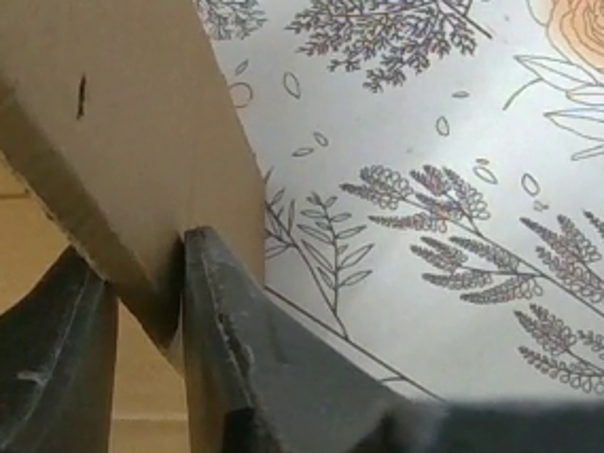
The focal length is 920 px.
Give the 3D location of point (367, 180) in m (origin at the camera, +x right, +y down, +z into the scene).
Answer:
(0.015, -0.011, 0.230)

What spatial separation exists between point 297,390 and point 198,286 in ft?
0.13

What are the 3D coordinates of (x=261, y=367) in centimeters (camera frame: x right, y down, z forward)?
(-0.4, 1.3, 9.0)

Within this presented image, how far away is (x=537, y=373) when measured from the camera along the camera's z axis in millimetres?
209

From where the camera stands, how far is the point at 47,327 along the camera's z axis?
0.10 meters

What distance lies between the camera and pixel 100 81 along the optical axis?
116mm

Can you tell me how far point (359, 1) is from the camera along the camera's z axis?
250 millimetres

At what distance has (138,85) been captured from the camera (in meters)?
0.13

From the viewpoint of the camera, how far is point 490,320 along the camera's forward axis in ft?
0.70

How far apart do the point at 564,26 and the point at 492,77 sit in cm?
2.3

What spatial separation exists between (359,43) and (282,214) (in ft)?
0.17

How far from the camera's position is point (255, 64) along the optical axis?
0.25 metres

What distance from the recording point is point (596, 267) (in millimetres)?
216

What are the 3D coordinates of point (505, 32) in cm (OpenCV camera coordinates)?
(5.1, -5.0, 24.1)

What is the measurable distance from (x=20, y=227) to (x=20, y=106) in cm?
14.4

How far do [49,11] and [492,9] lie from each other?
0.17 m

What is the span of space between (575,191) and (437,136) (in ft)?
0.11

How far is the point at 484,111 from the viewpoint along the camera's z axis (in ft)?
0.77
